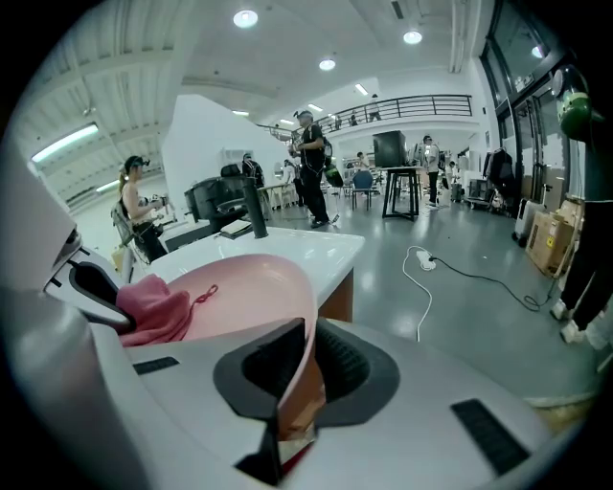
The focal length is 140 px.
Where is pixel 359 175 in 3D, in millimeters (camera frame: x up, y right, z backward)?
(1518, 1015, -2738)

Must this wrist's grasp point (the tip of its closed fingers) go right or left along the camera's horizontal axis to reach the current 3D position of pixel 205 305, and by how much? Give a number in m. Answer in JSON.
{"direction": "left", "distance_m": 0.141}

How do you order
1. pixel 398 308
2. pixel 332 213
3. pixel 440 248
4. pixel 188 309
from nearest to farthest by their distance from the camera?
1. pixel 188 309
2. pixel 398 308
3. pixel 440 248
4. pixel 332 213

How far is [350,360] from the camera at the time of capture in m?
0.068

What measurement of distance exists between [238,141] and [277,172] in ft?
4.647

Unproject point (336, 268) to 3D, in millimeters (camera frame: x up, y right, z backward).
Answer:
(-33, 43, -238)

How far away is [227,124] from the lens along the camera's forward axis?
2.505m

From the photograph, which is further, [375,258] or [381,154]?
[381,154]

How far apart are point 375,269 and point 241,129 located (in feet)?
13.864

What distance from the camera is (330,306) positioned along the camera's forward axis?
10.27 inches

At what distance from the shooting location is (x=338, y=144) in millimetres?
4654

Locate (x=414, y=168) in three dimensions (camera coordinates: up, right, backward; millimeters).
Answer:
(1039, 1343, -1510)

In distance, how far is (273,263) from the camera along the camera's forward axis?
0.195m

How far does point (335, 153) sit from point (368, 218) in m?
4.113

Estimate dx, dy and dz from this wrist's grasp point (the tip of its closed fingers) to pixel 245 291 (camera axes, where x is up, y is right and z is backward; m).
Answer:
(-0.006, -0.083, -0.082)

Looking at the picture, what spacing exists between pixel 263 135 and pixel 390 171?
3.567m

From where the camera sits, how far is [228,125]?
8.294 ft

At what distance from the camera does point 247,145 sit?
305.4cm

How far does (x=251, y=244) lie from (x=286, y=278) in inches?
10.81

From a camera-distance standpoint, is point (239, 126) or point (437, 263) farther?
point (239, 126)

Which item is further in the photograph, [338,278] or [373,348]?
[338,278]

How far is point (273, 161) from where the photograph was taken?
3.795 metres

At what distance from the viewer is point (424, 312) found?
61.9 centimetres

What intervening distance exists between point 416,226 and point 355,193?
152.8cm

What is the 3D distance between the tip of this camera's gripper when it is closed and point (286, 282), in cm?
7.1

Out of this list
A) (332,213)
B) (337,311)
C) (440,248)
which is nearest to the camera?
(337,311)

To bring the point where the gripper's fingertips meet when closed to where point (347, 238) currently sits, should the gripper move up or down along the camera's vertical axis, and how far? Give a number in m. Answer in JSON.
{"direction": "up", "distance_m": 0.076}
